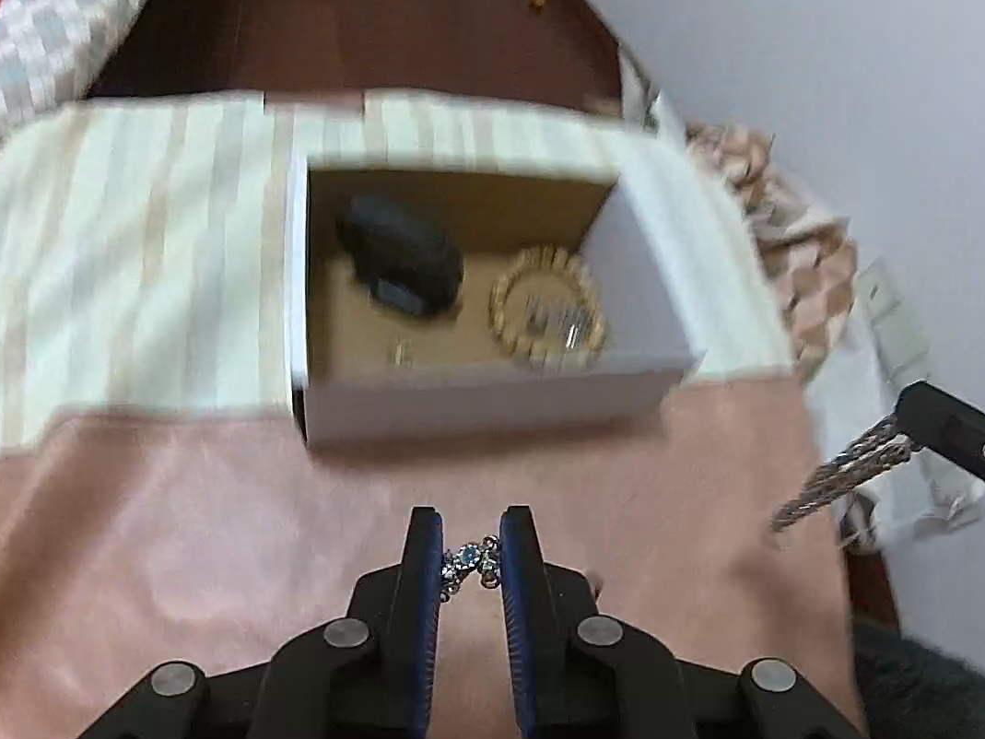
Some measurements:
**Question:** If a spotlight crossed the photo starting at the right edge, would it light the striped cloth at pixel (113, 266) before or after lighting the centre?
**Answer:** after

**Question:** Were the photo reflected across its vertical midline, where would the pink cloth at pixel (141, 561) end up, left or right?
**Answer:** right

**Question:** Taking x to grow rightward, would the offset dx = x_centre - x_object for the pink cloth at pixel (141, 561) be negative or positive?
**Answer:** positive

**Question:** Is the horizontal gap from the striped cloth at pixel (113, 266) to the left edge bigger than half the image width?
**Answer:** no

